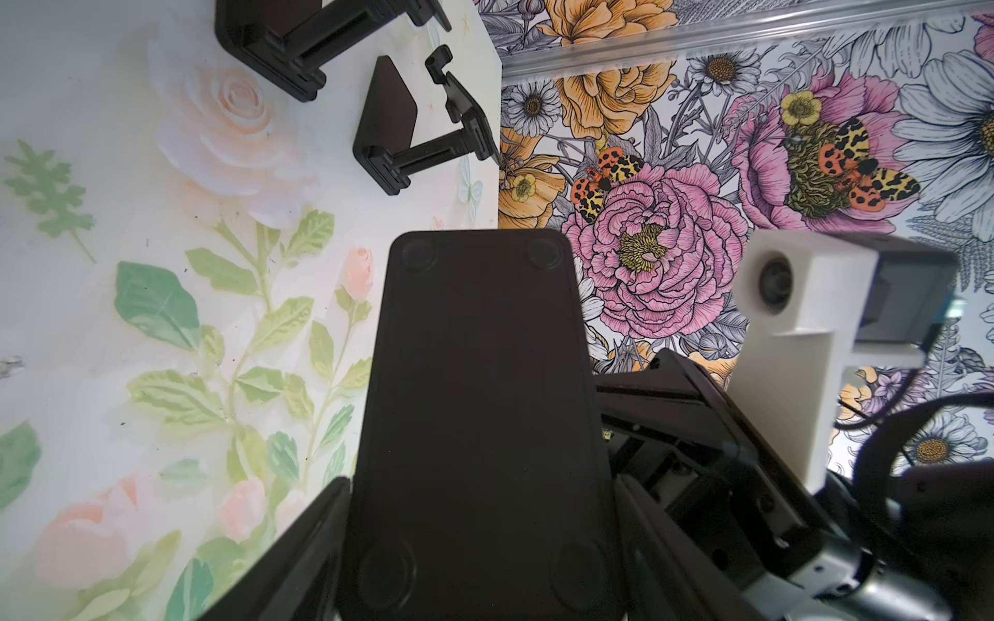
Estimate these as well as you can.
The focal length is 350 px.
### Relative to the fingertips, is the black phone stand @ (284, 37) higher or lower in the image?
higher

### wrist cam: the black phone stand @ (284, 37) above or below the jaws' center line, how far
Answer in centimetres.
12.8 up

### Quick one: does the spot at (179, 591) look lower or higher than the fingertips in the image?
lower

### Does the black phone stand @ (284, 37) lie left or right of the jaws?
left

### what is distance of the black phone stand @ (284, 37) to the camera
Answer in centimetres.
22.2

